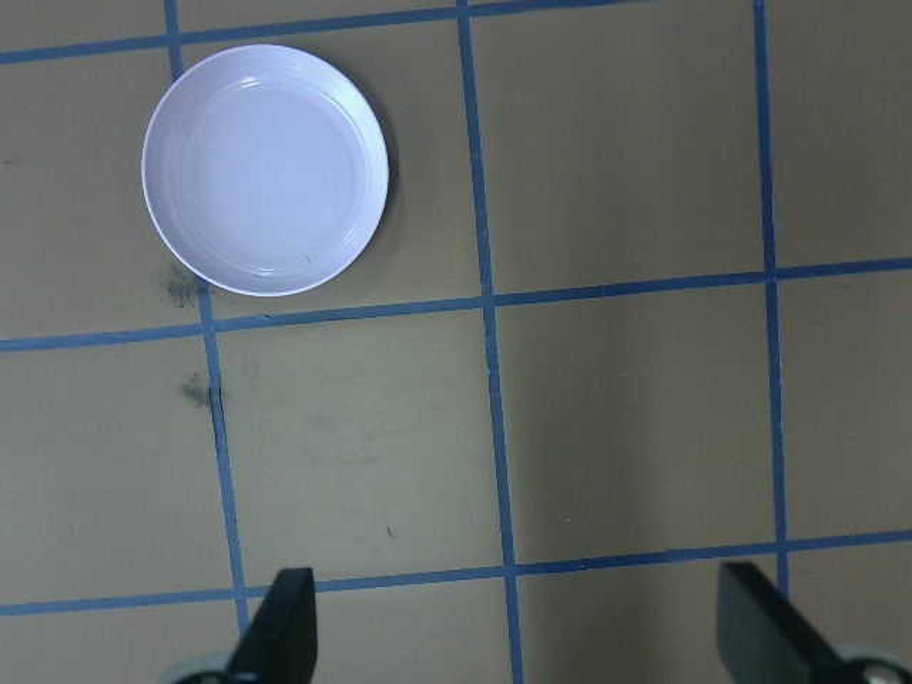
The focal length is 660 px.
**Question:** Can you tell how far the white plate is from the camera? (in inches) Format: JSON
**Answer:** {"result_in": 21.7}

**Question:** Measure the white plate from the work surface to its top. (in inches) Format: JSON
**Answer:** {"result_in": 0.9}

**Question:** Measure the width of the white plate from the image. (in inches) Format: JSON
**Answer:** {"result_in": 7.8}

